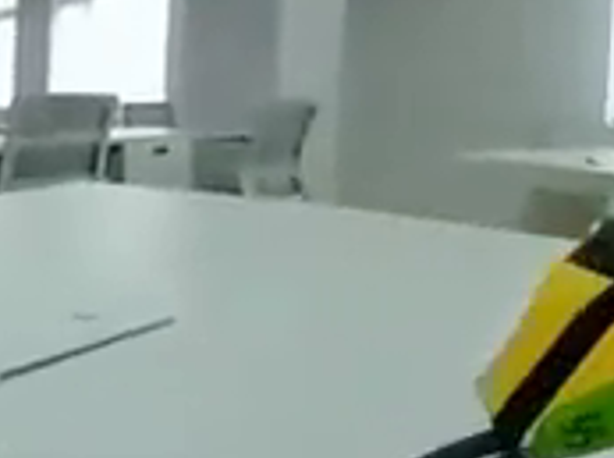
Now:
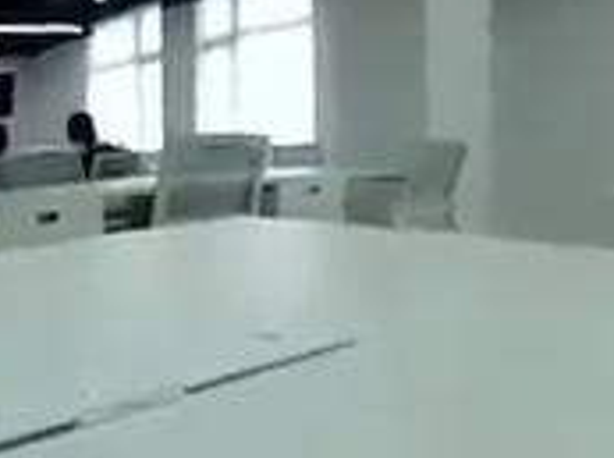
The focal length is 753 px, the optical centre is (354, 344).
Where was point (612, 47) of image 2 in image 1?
[469, 14]
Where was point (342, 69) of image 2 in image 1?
[196, 28]
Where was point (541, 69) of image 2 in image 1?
[396, 33]
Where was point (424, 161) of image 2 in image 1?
[271, 122]
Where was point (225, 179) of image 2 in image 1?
[73, 140]
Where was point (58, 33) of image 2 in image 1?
out of view
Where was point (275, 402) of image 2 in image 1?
[88, 388]
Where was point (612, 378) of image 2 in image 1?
[429, 360]
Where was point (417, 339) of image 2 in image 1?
[237, 317]
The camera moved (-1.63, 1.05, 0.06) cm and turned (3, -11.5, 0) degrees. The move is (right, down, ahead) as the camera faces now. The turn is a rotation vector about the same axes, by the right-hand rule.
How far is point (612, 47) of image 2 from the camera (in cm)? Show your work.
Same point in image 1: (469, 14)
Lens distortion: too large to triangulate
Depth by eye ≈ 478.6 cm
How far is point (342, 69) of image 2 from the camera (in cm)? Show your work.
Same point in image 1: (196, 28)
Lens distortion: too large to triangulate
Depth by eye ≈ 457.7 cm
